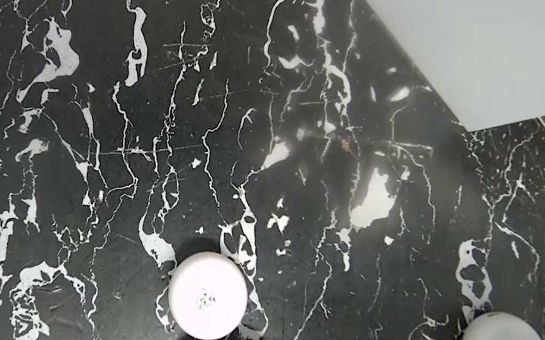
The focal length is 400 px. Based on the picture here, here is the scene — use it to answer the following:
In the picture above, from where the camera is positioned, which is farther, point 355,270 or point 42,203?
point 355,270

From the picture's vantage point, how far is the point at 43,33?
0.242 meters

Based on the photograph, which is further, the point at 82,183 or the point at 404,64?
the point at 404,64

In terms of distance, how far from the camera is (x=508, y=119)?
0.963 feet

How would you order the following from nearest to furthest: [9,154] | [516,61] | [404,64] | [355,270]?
[9,154]
[516,61]
[355,270]
[404,64]

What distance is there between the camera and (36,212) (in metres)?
0.234

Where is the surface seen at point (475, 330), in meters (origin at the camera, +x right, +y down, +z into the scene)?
(0.127, 0.098, 0.304)

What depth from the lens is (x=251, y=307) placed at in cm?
27.3

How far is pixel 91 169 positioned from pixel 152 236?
0.059 m

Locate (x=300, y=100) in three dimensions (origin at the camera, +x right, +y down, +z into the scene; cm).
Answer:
(1.7, -4.6, 29.2)

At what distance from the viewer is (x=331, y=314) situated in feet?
0.947

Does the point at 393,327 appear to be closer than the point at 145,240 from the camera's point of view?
No

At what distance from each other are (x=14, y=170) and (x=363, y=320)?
252 mm

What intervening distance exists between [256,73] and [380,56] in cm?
9.1

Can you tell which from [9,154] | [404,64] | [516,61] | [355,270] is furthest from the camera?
[404,64]

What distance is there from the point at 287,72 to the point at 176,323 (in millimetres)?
177

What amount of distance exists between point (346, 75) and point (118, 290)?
209mm

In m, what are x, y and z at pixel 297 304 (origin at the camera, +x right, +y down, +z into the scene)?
(0.014, 0.085, 0.282)

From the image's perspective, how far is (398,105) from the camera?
31.2cm

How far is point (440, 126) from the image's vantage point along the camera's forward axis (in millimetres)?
320

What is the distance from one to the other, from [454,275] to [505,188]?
70 millimetres

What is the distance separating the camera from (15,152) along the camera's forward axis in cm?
23.2

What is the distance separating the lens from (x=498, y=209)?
12.93 inches
